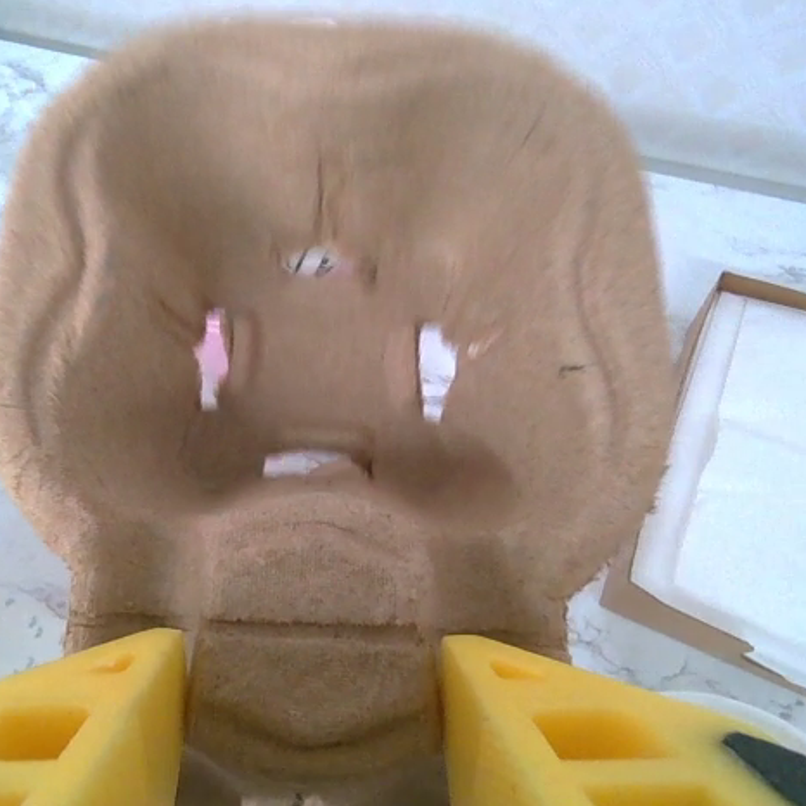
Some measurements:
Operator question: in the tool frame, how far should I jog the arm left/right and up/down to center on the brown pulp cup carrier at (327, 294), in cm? right: 0.3, up: 3.1
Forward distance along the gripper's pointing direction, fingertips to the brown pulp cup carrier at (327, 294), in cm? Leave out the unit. 6.7
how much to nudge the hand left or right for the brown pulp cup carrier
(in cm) right: 0.3
